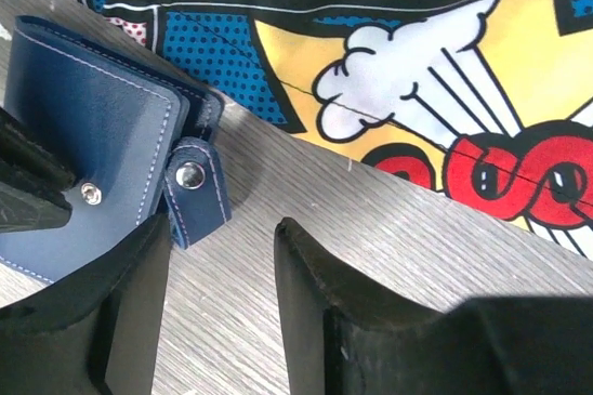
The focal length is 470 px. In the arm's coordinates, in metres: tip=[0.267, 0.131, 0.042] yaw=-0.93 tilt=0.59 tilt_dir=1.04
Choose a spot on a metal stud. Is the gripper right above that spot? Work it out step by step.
Metal stud: pixel (190, 173)
Going straight down, the gripper lands at: (241, 188)
Gap right in the image ≈ -0.013 m
Gap up in the image ≈ 0.012 m
Image right, in the arm's axes = (cos(yaw), sin(yaw)) = (cos(-0.93), sin(-0.93)) = (0.598, -0.802)
Image up, in the arm's axes = (-sin(yaw), cos(yaw)) = (0.802, 0.598)
Move = gap right × image right + gap up × image up = -0.013 × (0.598, -0.802) + 0.012 × (0.802, 0.598) = (0.002, 0.018) m
Target = tip + move = (0.267, 0.131) + (0.002, 0.018) = (0.269, 0.149) m
Distance to move = √(0.002² + 0.018²) = 0.018 m
Lined up (within 0.02 m)? 0.018 < 0.02, so yes
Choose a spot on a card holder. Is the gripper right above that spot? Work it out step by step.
Card holder: pixel (123, 119)
Going straight down, the gripper lands at: (241, 188)
Gap right in the image ≈ -0.036 m
Gap up in the image ≈ 0.031 m
Image right, in the arm's axes = (cos(yaw), sin(yaw)) = (cos(-0.93), sin(-0.93)) = (0.598, -0.802)
Image up, in the arm's axes = (-sin(yaw), cos(yaw)) = (0.802, 0.598)
Move = gap right × image right + gap up × image up = -0.036 × (0.598, -0.802) + 0.031 × (0.802, 0.598) = (0.003, 0.047) m
Target = tip + move = (0.267, 0.131) + (0.003, 0.047) = (0.270, 0.178) m
Distance to move = √(0.003² + 0.047²) = 0.047 m
Lined up (within 0.02 m)? 0.047 ≥ 0.02, so no
